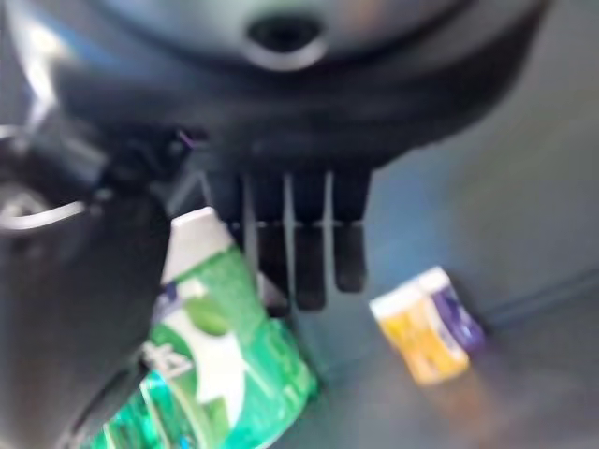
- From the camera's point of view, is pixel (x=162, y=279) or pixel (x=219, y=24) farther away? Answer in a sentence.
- In terms of distance to the camera, between pixel (x=219, y=24) and pixel (x=162, y=279) the larger belongs to pixel (x=162, y=279).
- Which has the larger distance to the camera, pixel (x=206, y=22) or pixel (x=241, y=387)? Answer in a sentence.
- As for pixel (x=206, y=22) and pixel (x=241, y=387), the farther away is pixel (x=241, y=387).
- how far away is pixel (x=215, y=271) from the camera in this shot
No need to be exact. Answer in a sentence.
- The depth of pixel (x=215, y=271) is 11cm.
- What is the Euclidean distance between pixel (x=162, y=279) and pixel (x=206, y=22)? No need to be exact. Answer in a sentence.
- Between pixel (x=162, y=279) and pixel (x=206, y=22), the distance is 6cm.
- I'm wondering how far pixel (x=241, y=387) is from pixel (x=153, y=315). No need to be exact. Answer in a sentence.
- Taking depth into account, pixel (x=153, y=315) and pixel (x=241, y=387) are 5cm apart.
